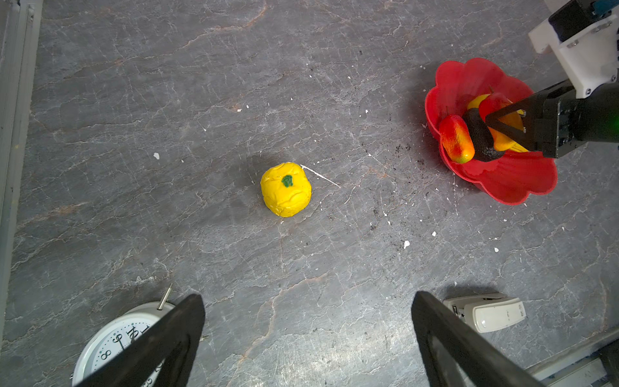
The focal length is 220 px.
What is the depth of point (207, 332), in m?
0.258
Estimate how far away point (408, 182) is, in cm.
35.7
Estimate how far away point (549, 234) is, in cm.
37.9
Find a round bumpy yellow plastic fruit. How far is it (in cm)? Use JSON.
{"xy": [284, 184], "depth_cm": 25.6}
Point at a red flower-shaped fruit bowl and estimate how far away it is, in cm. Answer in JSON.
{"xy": [519, 175], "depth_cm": 36.4}
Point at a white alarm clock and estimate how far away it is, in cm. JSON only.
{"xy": [121, 332], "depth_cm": 21.0}
